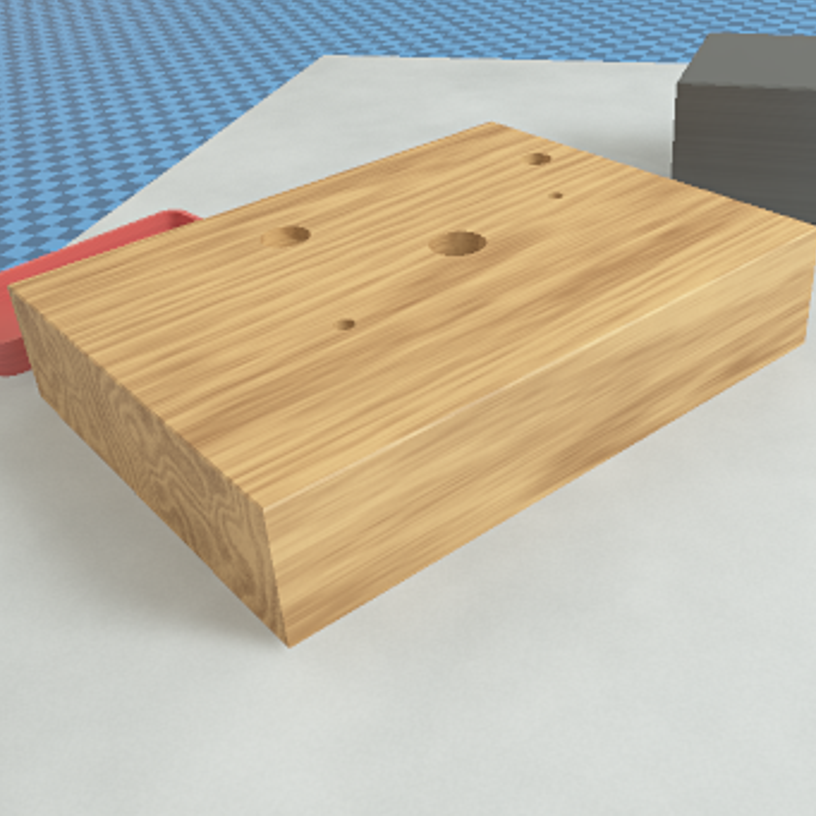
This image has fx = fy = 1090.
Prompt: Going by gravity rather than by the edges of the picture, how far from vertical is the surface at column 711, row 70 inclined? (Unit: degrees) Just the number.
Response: 89

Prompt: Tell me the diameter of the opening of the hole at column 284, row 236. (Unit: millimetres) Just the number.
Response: 13

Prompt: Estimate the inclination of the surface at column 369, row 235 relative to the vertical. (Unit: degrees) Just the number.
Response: 90

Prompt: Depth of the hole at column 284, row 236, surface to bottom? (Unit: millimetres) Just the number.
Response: 4

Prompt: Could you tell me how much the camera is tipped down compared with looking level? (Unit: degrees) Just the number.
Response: 33

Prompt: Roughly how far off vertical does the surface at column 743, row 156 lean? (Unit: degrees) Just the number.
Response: 0

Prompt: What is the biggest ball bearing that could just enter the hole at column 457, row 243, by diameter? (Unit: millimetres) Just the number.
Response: 14

